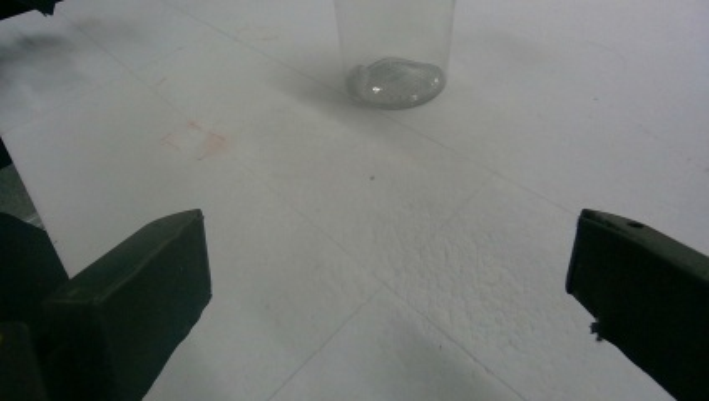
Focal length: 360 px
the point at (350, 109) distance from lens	25.7 centimeters
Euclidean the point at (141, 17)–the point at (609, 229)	47.5 centimeters
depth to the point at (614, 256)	7.6 centimeters
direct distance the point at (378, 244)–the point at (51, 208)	20.5 centimeters
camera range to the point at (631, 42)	27.4 centimeters
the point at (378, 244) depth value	18.3 centimeters
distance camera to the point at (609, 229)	7.7 centimeters
